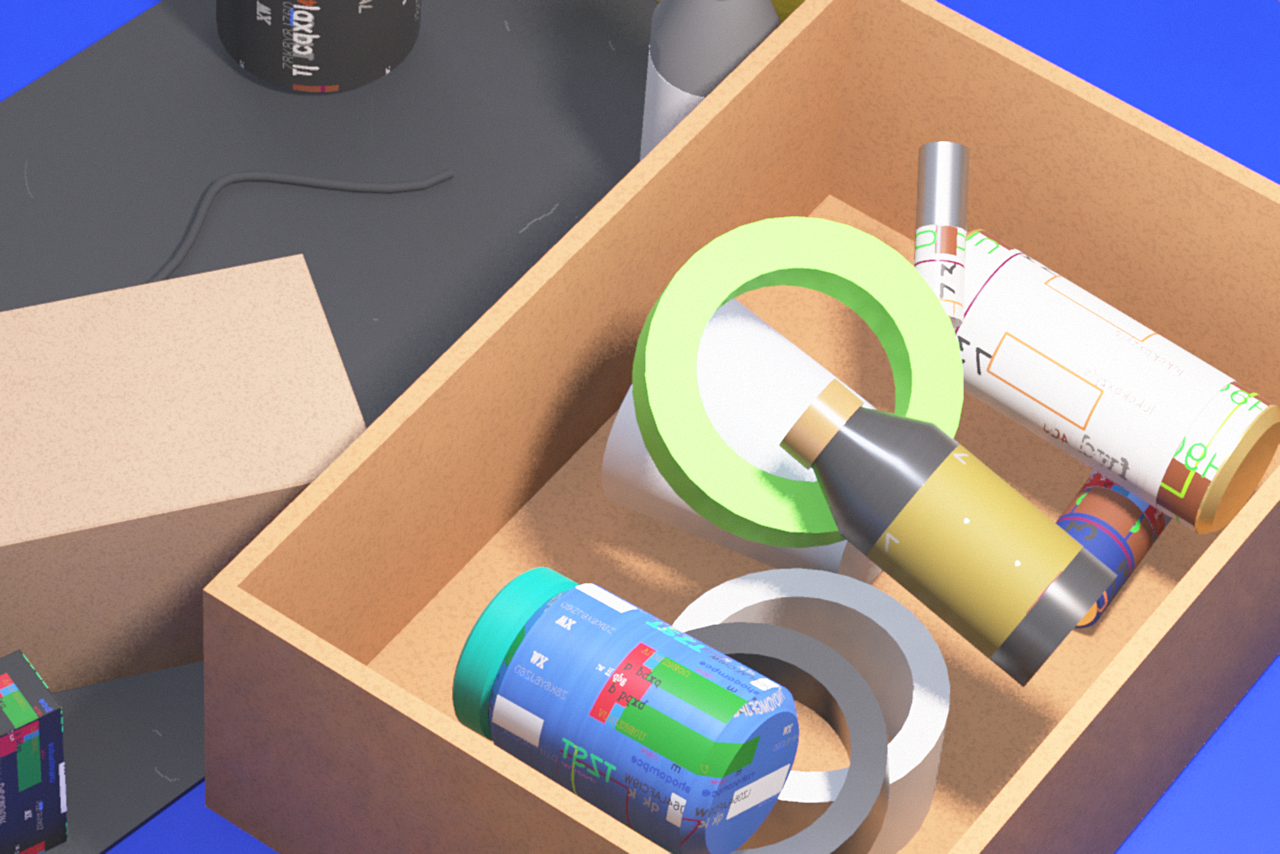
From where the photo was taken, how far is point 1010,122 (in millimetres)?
1899

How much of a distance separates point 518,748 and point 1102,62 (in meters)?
0.495

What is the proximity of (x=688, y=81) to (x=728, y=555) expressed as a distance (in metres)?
0.177

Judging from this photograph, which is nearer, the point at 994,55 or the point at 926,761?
the point at 926,761

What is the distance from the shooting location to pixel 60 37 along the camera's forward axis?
2028 mm

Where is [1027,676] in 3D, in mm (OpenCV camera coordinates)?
(130, 83, 1732)

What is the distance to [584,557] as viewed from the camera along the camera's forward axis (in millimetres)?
1865

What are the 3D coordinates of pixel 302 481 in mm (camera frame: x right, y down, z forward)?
(-115, 19, 1771)

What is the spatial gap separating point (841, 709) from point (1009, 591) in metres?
0.069

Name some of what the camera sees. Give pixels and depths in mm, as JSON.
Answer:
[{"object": "jar", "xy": [627, 712], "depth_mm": 1661}]

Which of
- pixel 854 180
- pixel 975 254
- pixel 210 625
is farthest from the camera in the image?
pixel 854 180

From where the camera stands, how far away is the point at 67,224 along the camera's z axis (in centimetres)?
196.0

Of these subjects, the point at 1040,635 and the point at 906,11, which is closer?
the point at 1040,635

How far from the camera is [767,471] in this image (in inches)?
71.20

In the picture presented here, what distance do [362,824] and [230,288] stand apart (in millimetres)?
212

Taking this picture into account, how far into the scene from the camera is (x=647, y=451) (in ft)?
5.979

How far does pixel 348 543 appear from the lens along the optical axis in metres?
1.760

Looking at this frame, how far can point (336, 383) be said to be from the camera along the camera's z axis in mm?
1800
